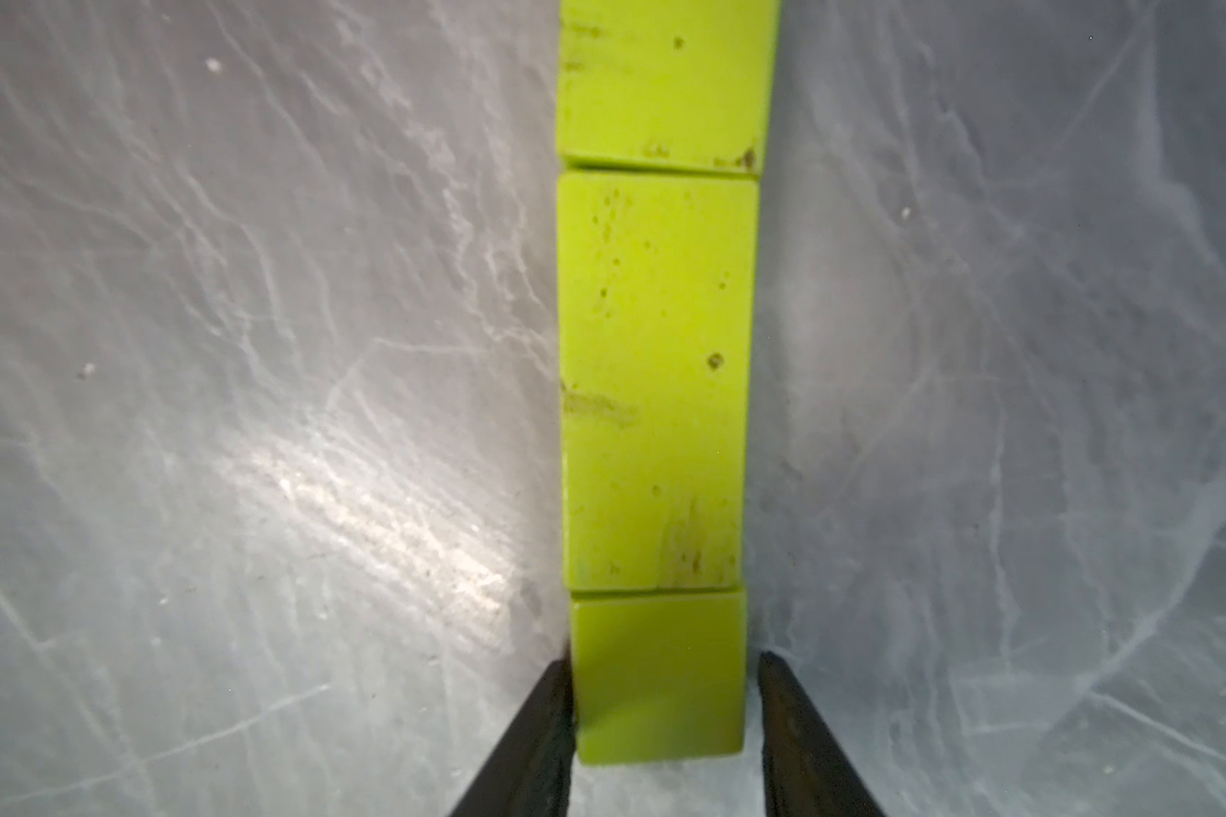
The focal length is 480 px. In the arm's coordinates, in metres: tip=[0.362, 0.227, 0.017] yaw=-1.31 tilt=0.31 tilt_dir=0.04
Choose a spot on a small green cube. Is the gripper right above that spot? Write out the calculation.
Small green cube: at (657, 682)
Spot straight below the gripper: (671, 685)
Offset right in the picture ≈ -0.003 m
Offset up in the picture ≈ 0.009 m
Picture right, in the arm's axes = (cos(yaw), sin(yaw)) = (cos(-1.31), sin(-1.31)) = (0.258, -0.966)
Picture up, in the arm's axes = (-sin(yaw), cos(yaw)) = (0.966, 0.258)
Move = offset right * picture right + offset up * picture up = -0.003 * (0.258, -0.966) + 0.009 * (0.966, 0.258) = (0.008, 0.005) m
Goal = tip + move = (0.362, 0.227) + (0.008, 0.005) = (0.370, 0.232) m
Distance to move = sqrt(0.008^2 + 0.005^2) = 0.009 m
Lined up (within 0.02 m)? 0.009 < 0.02, so yes
